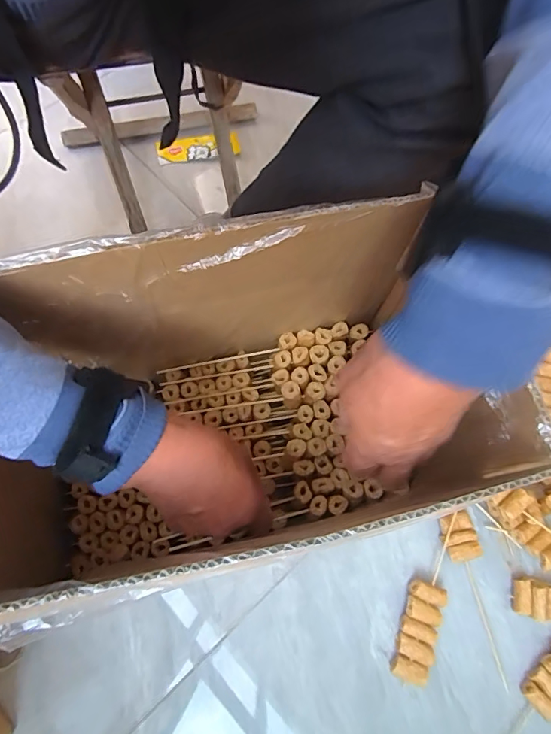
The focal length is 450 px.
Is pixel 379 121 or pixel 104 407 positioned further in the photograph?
pixel 379 121

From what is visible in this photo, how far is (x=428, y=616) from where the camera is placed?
19.52 inches

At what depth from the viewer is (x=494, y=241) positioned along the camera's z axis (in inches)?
7.55

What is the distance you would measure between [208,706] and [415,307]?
48.6 cm

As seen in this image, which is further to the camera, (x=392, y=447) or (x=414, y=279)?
(x=392, y=447)

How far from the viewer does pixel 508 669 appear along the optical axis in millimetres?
494

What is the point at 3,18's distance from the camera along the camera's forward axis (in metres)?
0.280

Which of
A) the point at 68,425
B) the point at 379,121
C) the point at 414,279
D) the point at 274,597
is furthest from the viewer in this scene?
the point at 274,597

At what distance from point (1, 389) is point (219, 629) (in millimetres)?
395

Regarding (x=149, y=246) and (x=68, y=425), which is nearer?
(x=68, y=425)

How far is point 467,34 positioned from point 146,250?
0.735 ft

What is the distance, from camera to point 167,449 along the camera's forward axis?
11.33 inches

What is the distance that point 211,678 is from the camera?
19.00 inches

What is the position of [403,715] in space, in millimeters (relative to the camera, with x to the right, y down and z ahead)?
(138, 376, 482)

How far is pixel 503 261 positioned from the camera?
7.53 inches

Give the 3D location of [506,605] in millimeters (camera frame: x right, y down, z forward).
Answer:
(268, 278, 519)

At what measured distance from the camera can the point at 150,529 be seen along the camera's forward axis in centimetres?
45.2

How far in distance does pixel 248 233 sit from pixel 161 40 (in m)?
0.185

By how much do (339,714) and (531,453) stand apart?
393 millimetres

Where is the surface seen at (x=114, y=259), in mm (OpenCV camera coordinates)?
(-105, -70, 291)

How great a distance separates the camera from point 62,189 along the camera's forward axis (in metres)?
0.695

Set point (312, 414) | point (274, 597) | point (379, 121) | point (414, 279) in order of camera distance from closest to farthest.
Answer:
point (414, 279)
point (379, 121)
point (312, 414)
point (274, 597)

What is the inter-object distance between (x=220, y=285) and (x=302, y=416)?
174mm
